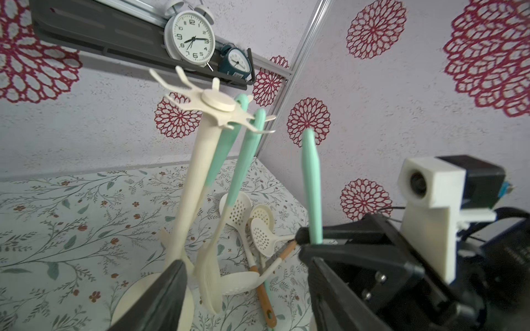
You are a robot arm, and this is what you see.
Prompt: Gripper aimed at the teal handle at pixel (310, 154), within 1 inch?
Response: no

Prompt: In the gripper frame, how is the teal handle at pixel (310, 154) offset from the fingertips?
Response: right by 1.7 inches, up by 1.3 inches, forward by 2.5 inches

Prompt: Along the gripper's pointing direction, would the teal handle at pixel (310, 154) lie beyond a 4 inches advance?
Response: no

